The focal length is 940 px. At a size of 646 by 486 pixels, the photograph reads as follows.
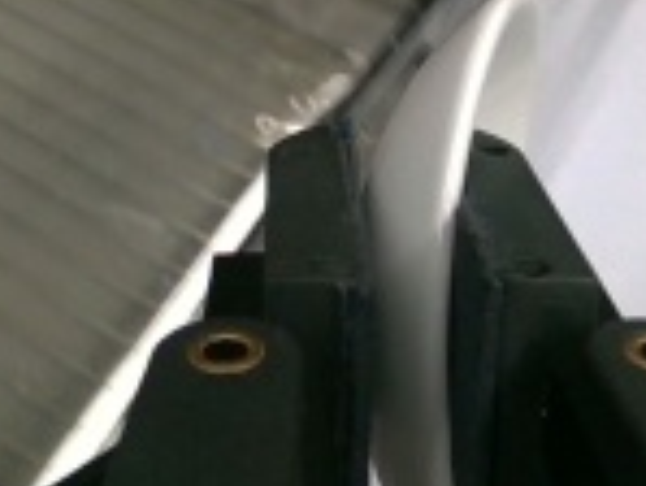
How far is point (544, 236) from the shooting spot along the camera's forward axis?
8.6 centimetres

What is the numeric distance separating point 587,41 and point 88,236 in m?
0.147

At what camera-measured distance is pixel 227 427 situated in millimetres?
65

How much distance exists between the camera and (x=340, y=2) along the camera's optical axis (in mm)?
246

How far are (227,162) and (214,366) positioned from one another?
0.171 meters

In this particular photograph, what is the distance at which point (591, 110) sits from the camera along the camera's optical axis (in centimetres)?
25.1

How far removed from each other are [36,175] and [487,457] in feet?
0.580

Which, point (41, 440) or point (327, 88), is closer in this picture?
point (41, 440)

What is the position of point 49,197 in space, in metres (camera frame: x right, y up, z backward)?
(-0.067, 0.011, -0.231)

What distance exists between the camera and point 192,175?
0.236 meters

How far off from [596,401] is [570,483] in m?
0.011

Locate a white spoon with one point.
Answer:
[448,193]

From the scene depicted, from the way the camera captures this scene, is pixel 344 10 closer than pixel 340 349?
No

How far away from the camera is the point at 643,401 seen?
66mm

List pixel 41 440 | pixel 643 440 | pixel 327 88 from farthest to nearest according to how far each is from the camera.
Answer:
pixel 327 88 > pixel 41 440 > pixel 643 440

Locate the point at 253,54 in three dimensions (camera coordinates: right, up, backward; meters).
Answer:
(-0.019, 0.052, -0.255)

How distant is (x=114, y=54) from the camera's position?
0.253m

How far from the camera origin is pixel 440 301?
3.59 inches
